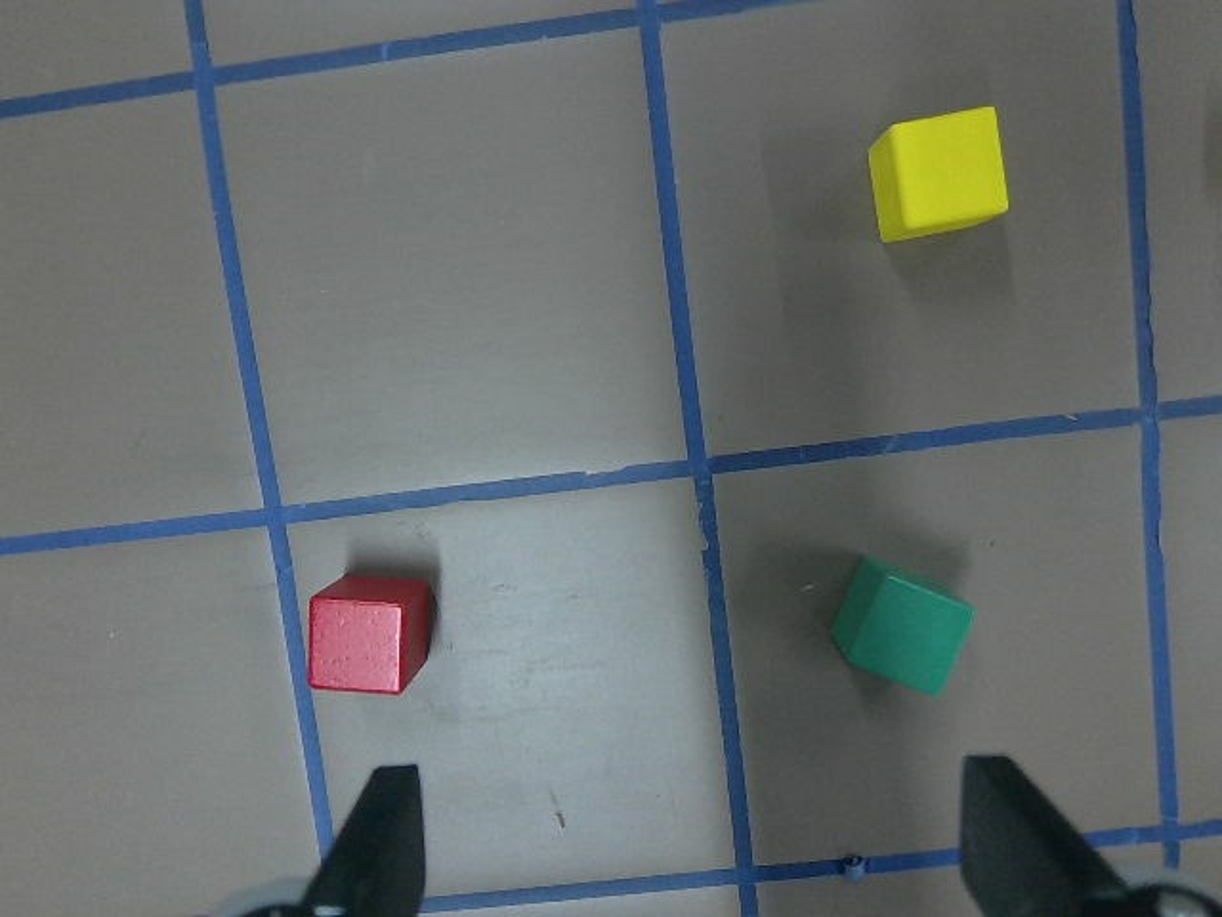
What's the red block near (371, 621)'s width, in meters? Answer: roughly 0.064 meters
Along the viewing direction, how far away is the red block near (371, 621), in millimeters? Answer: roughly 453 millimeters
